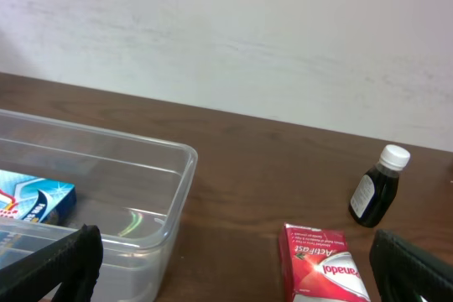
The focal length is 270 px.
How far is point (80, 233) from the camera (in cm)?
8.6
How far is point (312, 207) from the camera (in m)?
0.383
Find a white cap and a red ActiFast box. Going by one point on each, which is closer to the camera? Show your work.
White cap: at (395, 155), depth: about 32.6 cm
Red ActiFast box: at (320, 275), depth: about 24.7 cm
Depths: 24.7 < 32.6
Closer to the camera: red ActiFast box
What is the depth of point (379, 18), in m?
0.509
